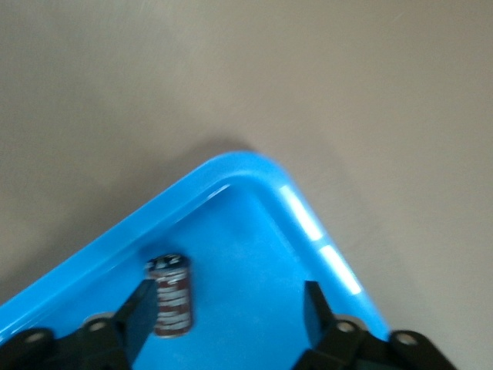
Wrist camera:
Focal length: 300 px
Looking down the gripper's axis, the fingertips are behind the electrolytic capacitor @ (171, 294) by 1.0 cm.
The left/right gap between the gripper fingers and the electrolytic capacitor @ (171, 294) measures 3.5 cm left.
